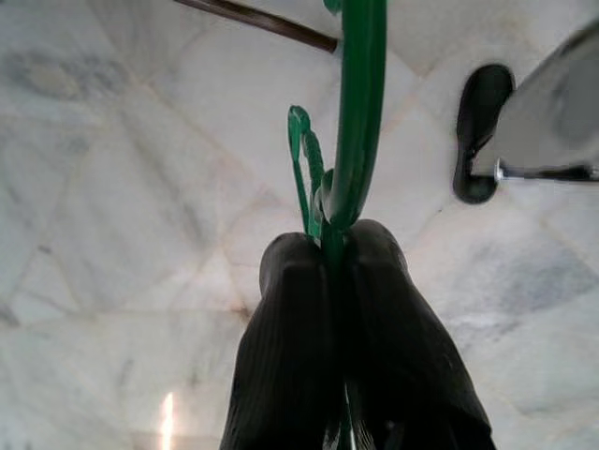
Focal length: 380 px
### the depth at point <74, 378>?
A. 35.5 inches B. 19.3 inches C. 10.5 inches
A

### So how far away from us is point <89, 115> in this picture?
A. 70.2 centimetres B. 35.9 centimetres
A

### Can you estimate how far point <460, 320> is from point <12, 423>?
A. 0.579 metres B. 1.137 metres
B

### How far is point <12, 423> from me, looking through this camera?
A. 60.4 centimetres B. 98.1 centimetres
B

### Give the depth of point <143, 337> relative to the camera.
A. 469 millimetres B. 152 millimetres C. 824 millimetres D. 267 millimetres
C

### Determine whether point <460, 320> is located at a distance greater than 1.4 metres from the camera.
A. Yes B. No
B

